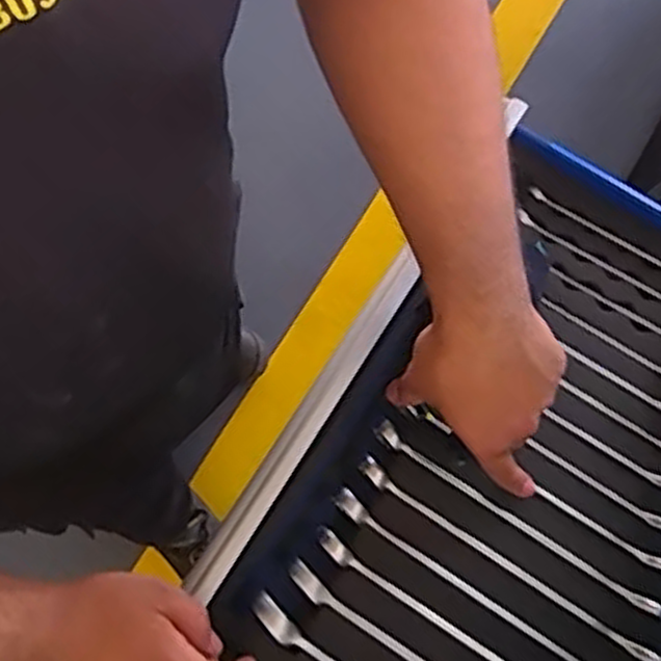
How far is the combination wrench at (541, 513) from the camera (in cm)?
57.7
